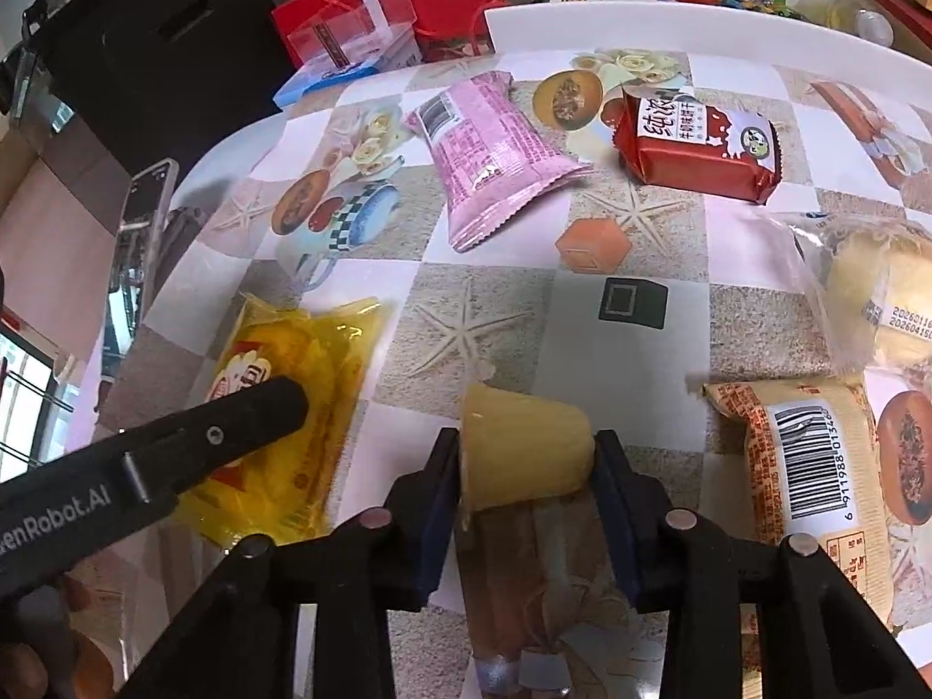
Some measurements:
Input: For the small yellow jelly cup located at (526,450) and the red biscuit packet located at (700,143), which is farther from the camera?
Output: red biscuit packet
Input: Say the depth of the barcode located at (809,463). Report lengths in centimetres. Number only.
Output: 8.5
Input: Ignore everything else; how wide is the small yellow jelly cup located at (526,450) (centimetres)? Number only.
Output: 3.4
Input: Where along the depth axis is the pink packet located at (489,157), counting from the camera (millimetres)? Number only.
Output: 158
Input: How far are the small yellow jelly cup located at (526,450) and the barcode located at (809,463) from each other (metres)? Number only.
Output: 0.074
